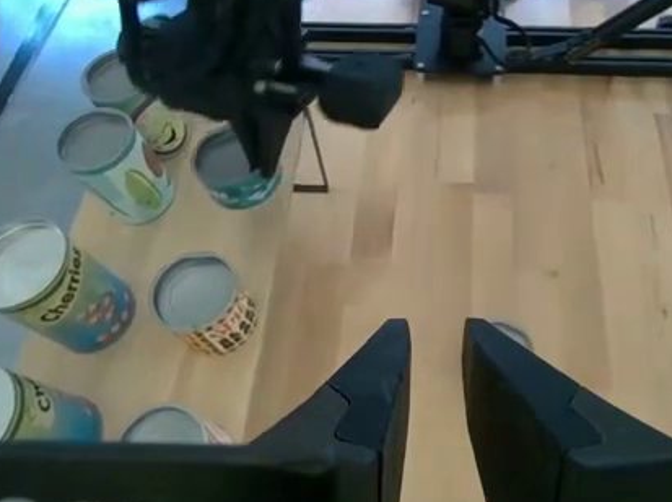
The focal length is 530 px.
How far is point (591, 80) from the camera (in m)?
0.727
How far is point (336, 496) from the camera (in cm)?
3.6
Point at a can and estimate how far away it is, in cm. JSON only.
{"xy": [38, 278], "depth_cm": 35.0}
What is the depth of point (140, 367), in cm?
41.6
